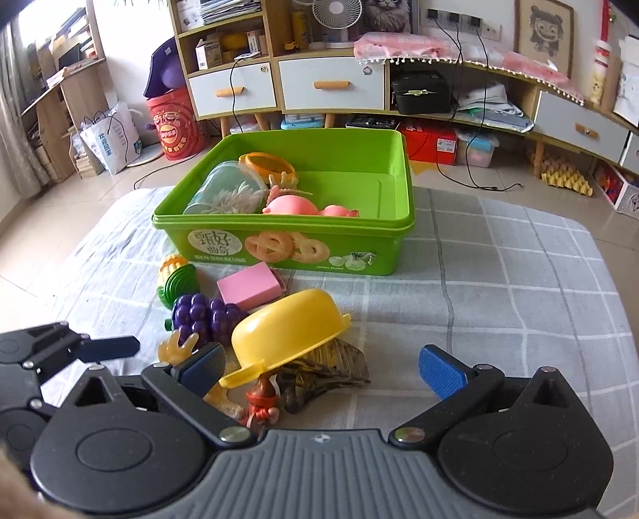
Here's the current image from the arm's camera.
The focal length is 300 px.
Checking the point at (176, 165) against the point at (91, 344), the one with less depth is the point at (91, 344).
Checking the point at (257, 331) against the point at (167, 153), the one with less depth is the point at (257, 331).
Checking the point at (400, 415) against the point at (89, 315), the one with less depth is the point at (400, 415).
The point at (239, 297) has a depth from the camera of 247 mm.
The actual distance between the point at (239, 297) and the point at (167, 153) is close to 1369 mm.
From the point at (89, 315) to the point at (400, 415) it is 340 mm.
